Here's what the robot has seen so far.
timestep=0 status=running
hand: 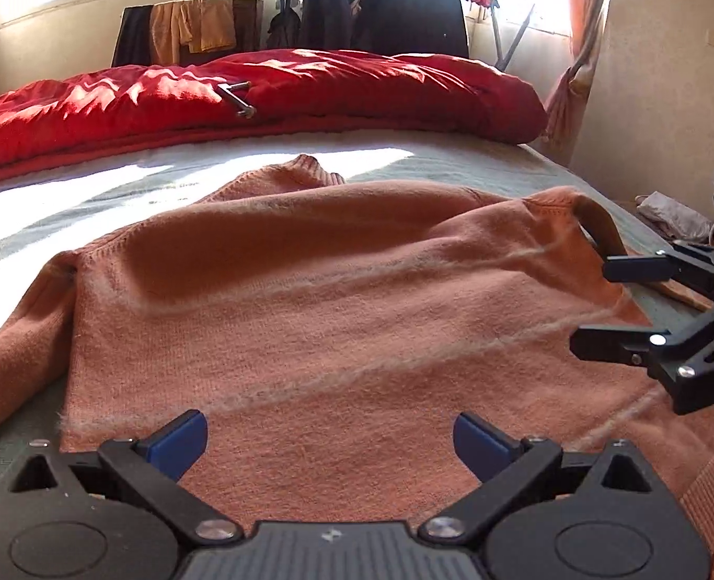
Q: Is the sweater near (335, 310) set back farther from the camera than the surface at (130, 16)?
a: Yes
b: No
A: b
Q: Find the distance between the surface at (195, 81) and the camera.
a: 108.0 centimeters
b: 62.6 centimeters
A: b
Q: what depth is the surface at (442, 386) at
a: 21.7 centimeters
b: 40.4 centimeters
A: a
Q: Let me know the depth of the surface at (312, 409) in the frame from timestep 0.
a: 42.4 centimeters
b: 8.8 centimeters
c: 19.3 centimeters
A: c
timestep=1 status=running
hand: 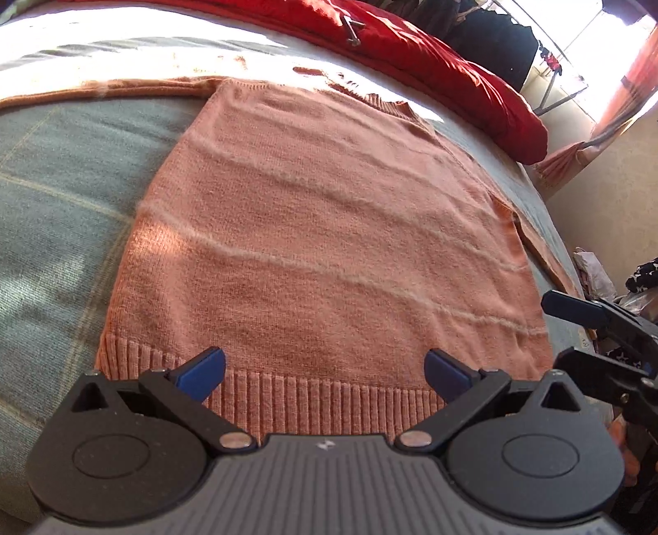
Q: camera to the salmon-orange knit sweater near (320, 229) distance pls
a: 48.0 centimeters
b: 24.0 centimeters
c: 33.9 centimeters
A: b
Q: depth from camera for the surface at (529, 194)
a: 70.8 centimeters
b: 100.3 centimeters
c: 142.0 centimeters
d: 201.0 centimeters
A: a
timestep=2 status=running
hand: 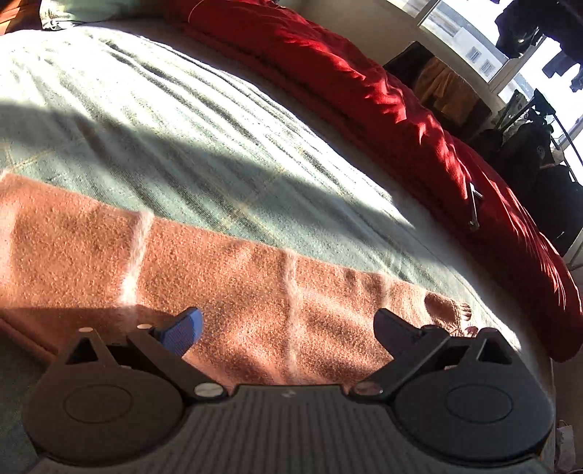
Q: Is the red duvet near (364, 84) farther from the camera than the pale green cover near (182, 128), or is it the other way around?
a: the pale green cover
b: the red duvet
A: b
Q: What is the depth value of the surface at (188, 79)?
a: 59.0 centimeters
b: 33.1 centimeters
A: b
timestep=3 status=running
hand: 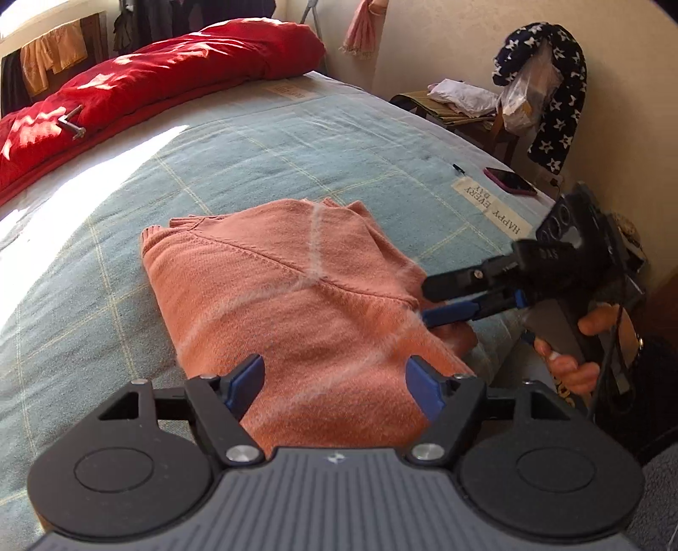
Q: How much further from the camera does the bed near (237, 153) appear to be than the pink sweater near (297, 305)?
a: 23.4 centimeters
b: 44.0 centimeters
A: a
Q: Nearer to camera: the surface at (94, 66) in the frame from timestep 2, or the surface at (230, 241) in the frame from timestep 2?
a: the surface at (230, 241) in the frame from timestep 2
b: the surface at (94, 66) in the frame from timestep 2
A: a
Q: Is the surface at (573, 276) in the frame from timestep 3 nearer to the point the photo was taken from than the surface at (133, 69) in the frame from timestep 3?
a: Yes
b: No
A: a
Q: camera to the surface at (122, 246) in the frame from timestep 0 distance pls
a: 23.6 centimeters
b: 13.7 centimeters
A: a
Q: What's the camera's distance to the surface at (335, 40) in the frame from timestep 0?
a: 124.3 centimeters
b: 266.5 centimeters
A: a
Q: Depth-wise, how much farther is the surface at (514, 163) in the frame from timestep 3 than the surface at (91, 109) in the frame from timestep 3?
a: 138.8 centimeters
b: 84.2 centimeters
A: b
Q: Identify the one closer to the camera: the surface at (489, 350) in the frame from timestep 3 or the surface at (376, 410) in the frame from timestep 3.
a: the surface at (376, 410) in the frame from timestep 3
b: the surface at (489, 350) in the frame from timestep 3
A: a
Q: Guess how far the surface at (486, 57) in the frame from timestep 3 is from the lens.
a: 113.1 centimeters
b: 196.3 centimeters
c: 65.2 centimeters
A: a
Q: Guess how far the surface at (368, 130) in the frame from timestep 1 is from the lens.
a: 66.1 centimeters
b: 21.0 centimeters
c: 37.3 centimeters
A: c
